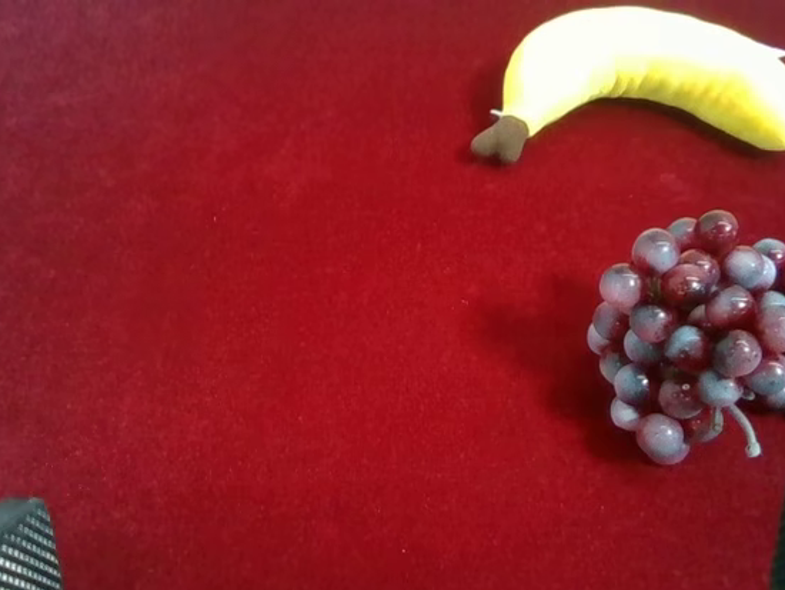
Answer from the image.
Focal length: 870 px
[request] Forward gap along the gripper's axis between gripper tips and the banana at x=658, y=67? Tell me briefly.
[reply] Approximately 406 mm.
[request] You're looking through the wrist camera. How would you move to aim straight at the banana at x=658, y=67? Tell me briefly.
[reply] Approximately 150 mm right and 20 mm up.
